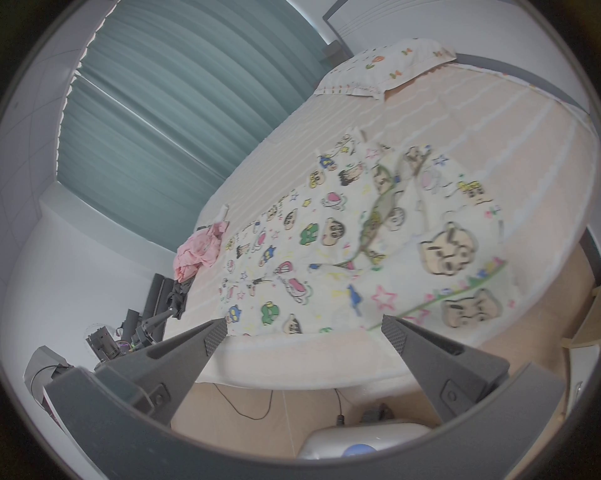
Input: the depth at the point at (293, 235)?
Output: Looks like 34 cm.
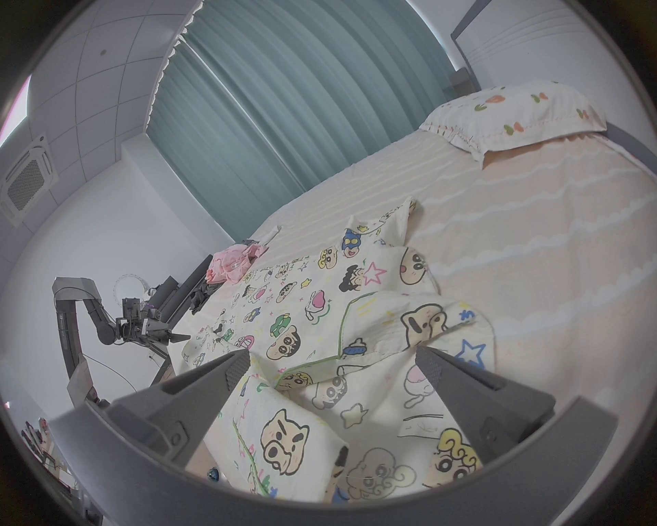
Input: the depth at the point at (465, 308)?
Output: Looks like 11 cm.
